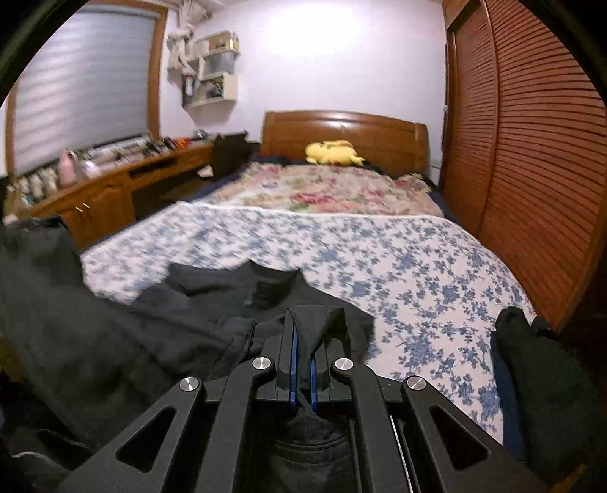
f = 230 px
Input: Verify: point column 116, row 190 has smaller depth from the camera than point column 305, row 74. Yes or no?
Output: yes
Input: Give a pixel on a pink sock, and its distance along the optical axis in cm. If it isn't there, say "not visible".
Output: not visible
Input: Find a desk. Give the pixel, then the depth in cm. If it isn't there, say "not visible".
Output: column 114, row 178, 101 cm
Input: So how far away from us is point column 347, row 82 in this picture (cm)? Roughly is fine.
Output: 159 cm
